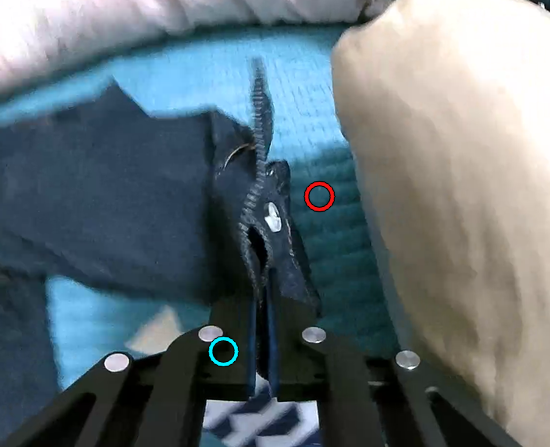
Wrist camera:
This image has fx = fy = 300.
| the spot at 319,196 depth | 0.206 m |
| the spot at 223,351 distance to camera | 0.078 m |
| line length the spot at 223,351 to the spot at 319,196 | 0.146 m |
